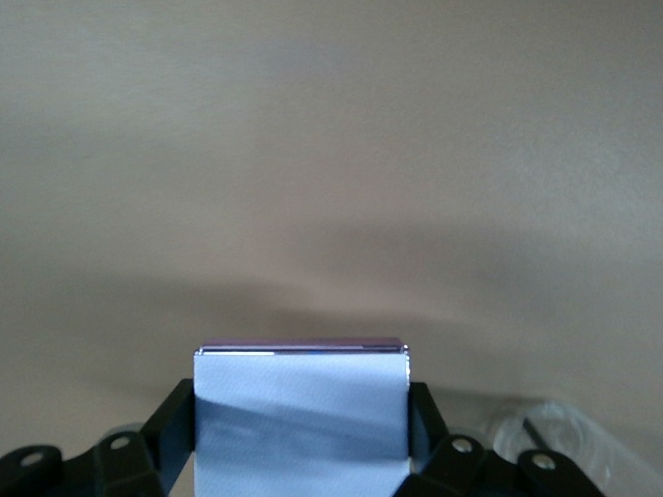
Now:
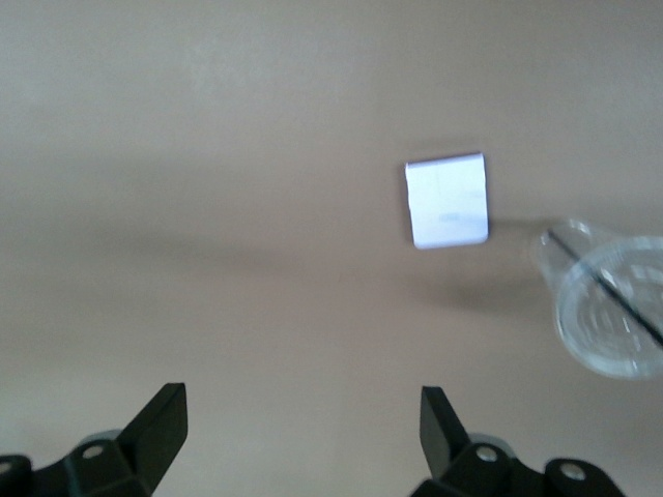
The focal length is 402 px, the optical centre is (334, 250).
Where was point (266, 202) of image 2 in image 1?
[12, 310]
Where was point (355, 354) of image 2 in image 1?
out of view
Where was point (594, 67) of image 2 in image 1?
[624, 172]
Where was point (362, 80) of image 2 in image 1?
[231, 110]
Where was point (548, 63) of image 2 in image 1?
[559, 150]
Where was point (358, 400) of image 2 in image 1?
out of view
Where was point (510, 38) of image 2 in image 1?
[505, 94]
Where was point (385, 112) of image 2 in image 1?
[271, 179]
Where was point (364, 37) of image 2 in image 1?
[245, 30]
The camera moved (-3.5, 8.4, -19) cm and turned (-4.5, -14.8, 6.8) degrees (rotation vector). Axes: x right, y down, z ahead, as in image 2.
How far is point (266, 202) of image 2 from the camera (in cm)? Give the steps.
Match in image 1: (12, 310)
Lens distortion: small
Corrected for the turn = (12, 310) rotated by (4.5, 14.8, -6.8) degrees = (164, 298)
Shift in x = 164 − 266 = -102 px
Pixels from centre = 164 − 334 = -170 px
Depth = (focal length × move right − pixels from centre × move ahead) ÷ shift = (402 × (-3.5) − (-170) × (-19)) ÷ (-102) = (-1407 − 3230) ÷ (-102) = -4637 ÷ (-102) = 45.5 cm
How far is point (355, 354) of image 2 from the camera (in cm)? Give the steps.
Match in image 1: out of view, so can't triangulate
Estimated depth ≈ 48.1 cm
